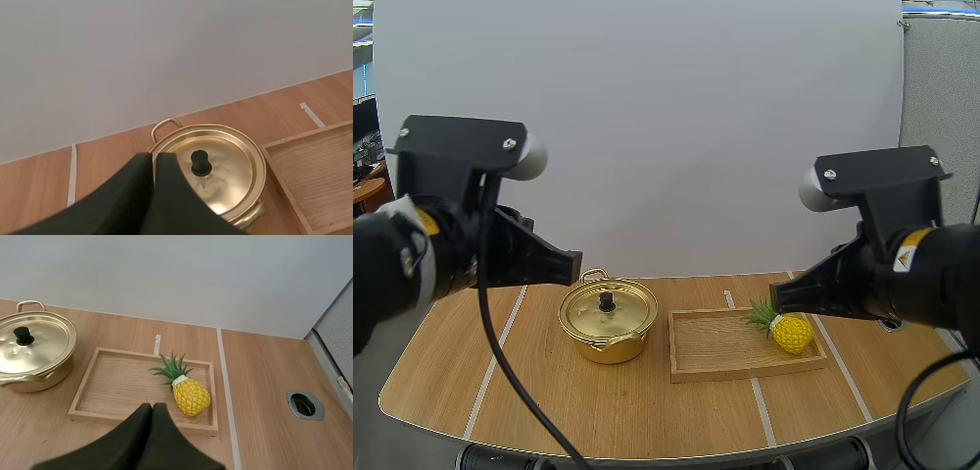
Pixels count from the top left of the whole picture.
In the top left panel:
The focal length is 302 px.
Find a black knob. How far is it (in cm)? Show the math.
Position in the image: (200, 162)
Edge pixels: (201, 150), (201, 176)
Size in pixels = 176 - 150 = 26 px
Actual size ≈ 3.4 cm
Depth = focal length × actual size / size in pixels = 302 × 3.4 / 26 = 39.5 cm
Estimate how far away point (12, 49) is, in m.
0.453
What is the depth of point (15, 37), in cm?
44.3
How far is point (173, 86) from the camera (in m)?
0.564
